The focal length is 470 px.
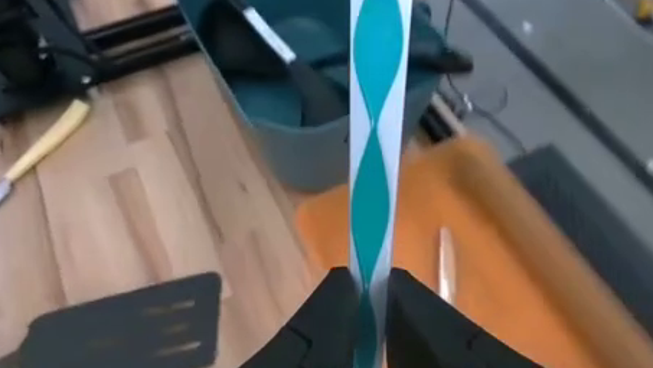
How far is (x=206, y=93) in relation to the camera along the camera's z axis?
541 mm

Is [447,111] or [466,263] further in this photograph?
[447,111]

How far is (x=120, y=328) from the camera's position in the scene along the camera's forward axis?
379 mm

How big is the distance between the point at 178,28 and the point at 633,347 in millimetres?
573

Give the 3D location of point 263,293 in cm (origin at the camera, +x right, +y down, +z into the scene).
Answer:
(-5.6, 9.8, 41.1)

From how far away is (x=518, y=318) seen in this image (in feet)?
1.30

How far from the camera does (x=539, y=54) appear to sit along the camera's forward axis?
180.6 centimetres

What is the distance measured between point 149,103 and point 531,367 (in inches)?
21.06

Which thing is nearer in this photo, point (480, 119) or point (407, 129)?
point (407, 129)

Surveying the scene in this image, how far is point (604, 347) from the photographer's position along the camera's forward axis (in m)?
0.36

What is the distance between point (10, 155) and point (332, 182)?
13.42 inches

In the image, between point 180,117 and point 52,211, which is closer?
point 52,211

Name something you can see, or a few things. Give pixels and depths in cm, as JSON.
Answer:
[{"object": "patterned strip", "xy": [369, 257], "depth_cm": 10.2}]

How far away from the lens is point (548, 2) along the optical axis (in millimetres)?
1977

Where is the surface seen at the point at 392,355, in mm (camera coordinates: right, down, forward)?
(13, 35, 92)

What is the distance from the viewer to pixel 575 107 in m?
1.66

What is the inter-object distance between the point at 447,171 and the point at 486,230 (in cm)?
6.7

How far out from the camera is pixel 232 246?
0.44 metres
